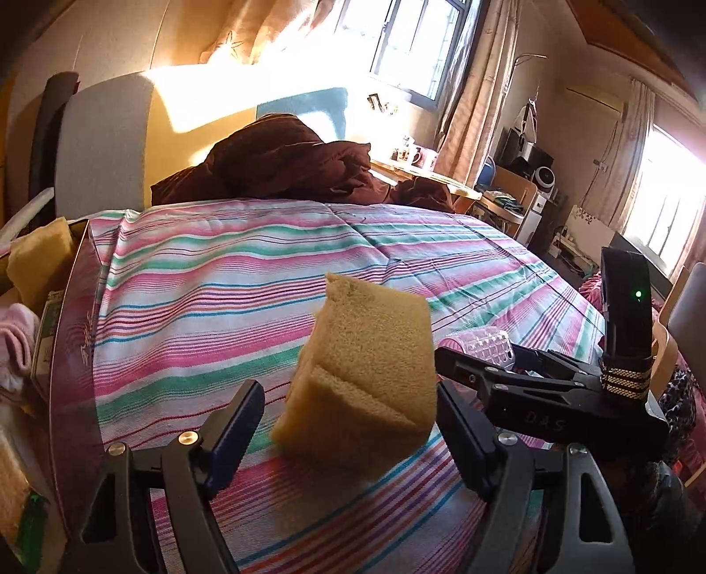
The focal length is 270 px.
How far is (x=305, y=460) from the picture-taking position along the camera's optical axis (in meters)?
0.12

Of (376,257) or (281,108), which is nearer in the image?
(376,257)

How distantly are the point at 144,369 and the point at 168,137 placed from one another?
86.6 cm

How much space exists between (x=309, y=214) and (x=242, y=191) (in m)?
0.13

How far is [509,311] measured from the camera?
301 millimetres

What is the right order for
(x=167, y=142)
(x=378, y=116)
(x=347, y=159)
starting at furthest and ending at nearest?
1. (x=378, y=116)
2. (x=167, y=142)
3. (x=347, y=159)

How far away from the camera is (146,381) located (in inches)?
4.69

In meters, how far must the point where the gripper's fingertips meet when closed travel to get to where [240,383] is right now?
0.06

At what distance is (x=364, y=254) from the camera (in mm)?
320

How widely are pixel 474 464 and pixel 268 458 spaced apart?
0.308 feet

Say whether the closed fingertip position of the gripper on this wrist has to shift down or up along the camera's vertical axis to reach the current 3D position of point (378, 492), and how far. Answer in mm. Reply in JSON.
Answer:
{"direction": "down", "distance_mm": 56}

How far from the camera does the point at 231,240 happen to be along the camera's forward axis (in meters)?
0.27

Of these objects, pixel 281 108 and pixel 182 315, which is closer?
pixel 182 315

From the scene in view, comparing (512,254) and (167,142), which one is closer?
(512,254)

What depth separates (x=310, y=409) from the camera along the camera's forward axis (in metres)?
0.10

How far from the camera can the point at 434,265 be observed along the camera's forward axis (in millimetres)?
356

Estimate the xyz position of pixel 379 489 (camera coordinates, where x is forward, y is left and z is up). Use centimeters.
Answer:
(11.3, -1.6, -9.0)

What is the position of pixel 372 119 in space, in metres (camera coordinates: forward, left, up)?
(1.081, -0.121, 0.915)

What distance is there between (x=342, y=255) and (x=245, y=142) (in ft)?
0.98

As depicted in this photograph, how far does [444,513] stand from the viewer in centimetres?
10.4

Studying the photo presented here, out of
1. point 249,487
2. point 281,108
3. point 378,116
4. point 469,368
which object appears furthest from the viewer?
point 378,116

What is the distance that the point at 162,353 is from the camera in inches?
5.35

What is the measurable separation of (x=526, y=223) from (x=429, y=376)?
2.37 metres

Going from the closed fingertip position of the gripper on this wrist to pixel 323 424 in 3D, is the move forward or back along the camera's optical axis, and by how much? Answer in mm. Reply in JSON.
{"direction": "back", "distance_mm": 34}

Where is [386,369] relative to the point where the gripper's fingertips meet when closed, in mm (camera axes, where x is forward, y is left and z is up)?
(-31, -15, 12)

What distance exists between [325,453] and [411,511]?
0.06 meters

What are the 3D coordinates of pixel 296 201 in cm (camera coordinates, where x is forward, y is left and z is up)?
(42.0, 8.4, 17.8)
